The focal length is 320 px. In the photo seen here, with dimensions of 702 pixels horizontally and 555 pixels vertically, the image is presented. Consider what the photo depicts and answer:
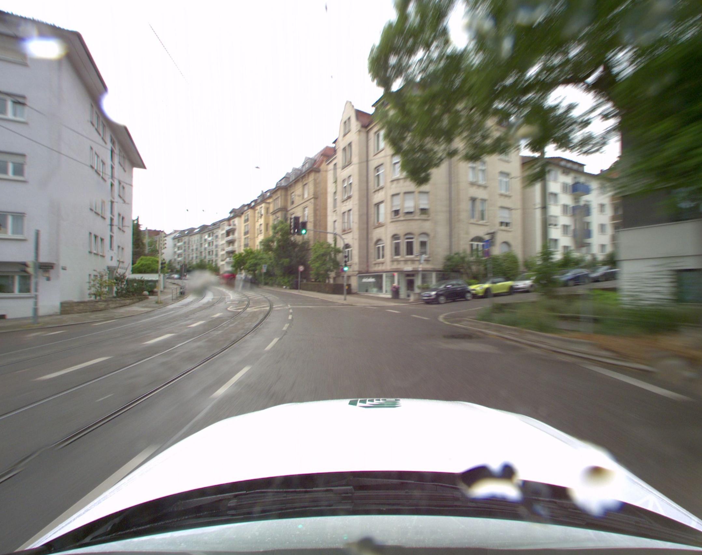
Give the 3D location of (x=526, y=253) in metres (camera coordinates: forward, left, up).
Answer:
(36.14, -20.96, 2.77)

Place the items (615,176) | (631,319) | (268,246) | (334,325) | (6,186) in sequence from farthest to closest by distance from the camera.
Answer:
1. (268,246)
2. (6,186)
3. (334,325)
4. (631,319)
5. (615,176)

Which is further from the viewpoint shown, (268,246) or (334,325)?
(268,246)

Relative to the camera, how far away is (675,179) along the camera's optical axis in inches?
210

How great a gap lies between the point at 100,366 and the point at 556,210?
4292 cm

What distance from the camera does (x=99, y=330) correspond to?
481 inches

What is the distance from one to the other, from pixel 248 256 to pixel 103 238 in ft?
121

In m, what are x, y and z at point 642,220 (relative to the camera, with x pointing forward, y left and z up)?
(12.02, -11.82, 2.29)

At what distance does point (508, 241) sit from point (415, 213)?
1209 centimetres

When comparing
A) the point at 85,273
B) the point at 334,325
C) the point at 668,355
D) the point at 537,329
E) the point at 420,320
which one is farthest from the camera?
the point at 85,273

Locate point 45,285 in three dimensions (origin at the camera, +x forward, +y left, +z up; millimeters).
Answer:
(17164, 15566, -427)

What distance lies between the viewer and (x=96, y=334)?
11.3 m

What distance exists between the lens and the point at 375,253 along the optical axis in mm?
32234

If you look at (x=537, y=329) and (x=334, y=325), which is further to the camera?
(x=334, y=325)

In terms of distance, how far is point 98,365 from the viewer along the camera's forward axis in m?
6.65

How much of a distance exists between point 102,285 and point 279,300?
12.8 meters

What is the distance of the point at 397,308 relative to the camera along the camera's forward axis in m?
18.2

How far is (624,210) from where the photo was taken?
12576 millimetres

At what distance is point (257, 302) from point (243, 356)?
1722 cm

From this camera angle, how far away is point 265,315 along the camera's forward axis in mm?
15537

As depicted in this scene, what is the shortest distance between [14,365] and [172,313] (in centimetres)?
1087

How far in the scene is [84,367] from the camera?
6.61m

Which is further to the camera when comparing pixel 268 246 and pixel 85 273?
pixel 268 246
